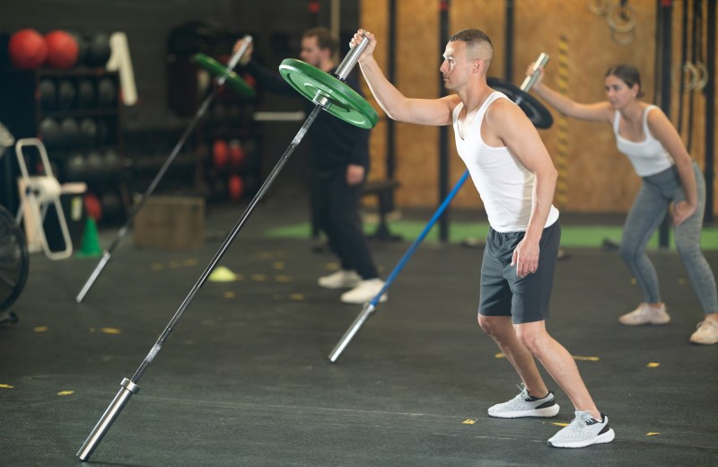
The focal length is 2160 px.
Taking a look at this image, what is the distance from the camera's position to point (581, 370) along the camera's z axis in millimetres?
9700

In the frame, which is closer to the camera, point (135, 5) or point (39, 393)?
point (39, 393)

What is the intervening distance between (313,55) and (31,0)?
6.94 meters

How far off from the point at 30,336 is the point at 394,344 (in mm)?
1920

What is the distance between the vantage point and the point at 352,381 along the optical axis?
9.38 meters

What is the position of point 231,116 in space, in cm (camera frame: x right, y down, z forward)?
(-138, -127, 2341)

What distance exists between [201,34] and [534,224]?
15.4 m

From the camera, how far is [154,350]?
720cm

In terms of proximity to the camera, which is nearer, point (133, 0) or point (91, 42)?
point (91, 42)

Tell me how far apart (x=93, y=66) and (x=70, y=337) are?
25.7 ft

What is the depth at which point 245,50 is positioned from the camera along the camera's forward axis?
39.6ft

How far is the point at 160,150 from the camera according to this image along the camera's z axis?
2140 centimetres

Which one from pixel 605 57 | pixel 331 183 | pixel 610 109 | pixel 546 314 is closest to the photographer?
pixel 546 314

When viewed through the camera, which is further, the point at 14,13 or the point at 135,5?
the point at 135,5

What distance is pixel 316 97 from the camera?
23.2 ft

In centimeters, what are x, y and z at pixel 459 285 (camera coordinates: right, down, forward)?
(66, 34, 1433)

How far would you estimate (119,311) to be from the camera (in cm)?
1260

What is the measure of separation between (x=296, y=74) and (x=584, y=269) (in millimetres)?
8643

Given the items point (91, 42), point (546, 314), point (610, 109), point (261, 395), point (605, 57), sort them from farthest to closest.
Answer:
point (605, 57) → point (91, 42) → point (610, 109) → point (261, 395) → point (546, 314)

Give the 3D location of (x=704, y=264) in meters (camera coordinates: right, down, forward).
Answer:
(1.74, 0.16, 10.86)

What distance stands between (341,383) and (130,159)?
11299 mm

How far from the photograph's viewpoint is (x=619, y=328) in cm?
1151

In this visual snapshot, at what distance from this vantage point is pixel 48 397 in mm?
8851
